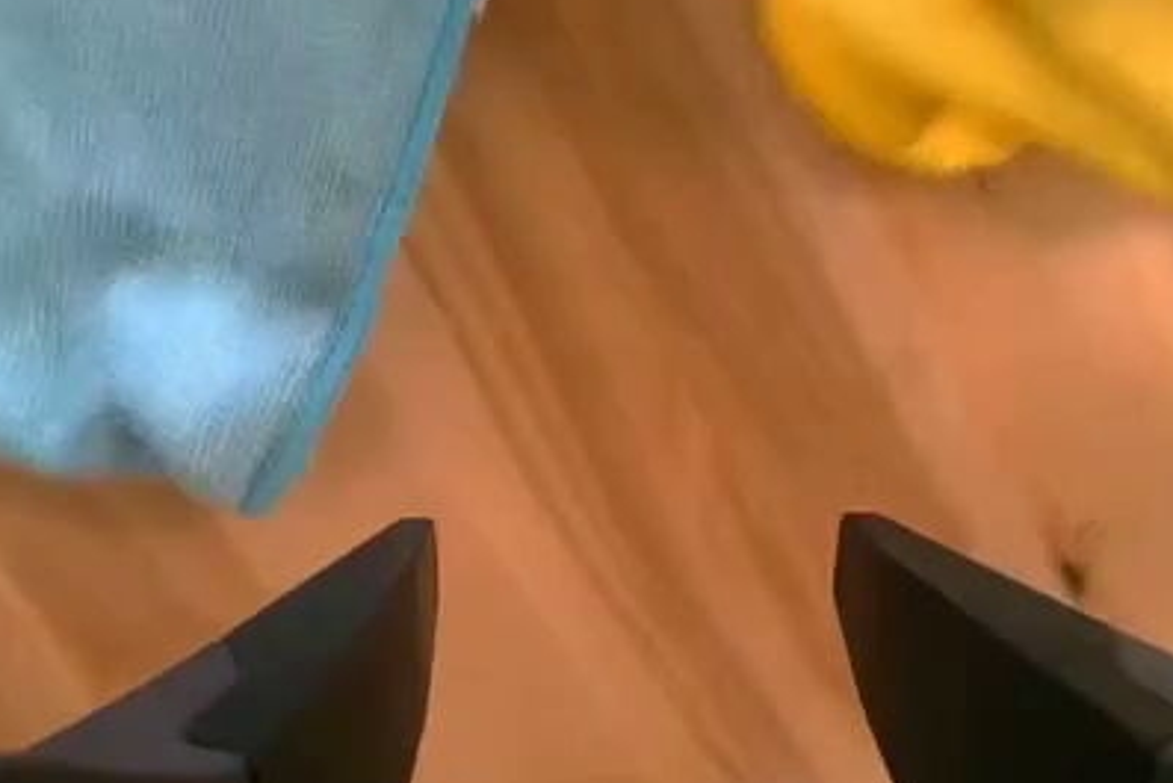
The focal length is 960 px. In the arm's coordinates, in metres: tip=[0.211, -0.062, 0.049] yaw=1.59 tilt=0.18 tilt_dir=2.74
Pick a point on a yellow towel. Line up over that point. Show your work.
Yellow towel: at (1168, 16)
Where the gripper would land: (588, 428)
Offset right in the image ~ 0.082 m
Offset up in the image ~ 0.066 m
Image right, in the arm's axes = (cos(yaw), sin(yaw)) = (cos(1.59), sin(1.59)) = (-0.019, 1.000)
Image up, in the arm's axes = (-sin(yaw), cos(yaw)) = (-1.000, -0.019)
Move = offset right * image right + offset up * image up = 0.082 * (-0.019, 1.000) + 0.066 * (-1.000, -0.019) = (-0.068, 0.081) m
New position = tip + move = (0.211, -0.062) + (-0.068, 0.081) = (0.143, 0.019) m
Length of the move = sqrt((-0.068)**2 + 0.081**2) = 0.106 m
Already lined up (within 0.02 m)? 0.106 >= 0.02, so no
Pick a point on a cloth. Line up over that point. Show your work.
Cloth: at (19, 96)
Where the gripper would land: (588, 428)
Offset right in the image ~ -0.091 m
Offset up in the image ~ 0.056 m
Image right, in the arm's axes = (cos(yaw), sin(yaw)) = (cos(1.59), sin(1.59)) = (-0.019, 1.000)
Image up, in the arm's axes = (-sin(yaw), cos(yaw)) = (-1.000, -0.019)
Move = offset right * image right + offset up * image up = -0.091 * (-0.019, 1.000) + 0.056 * (-1.000, -0.019) = (-0.054, -0.092) m
New position = tip + move = (0.211, -0.062) + (-0.054, -0.092) = (0.157, -0.154) m
Length of the move = sqrt((-0.054)**2 + (-0.092)**2) = 0.107 m
Already lined up (within 0.02 m)? 0.107 >= 0.02, so no
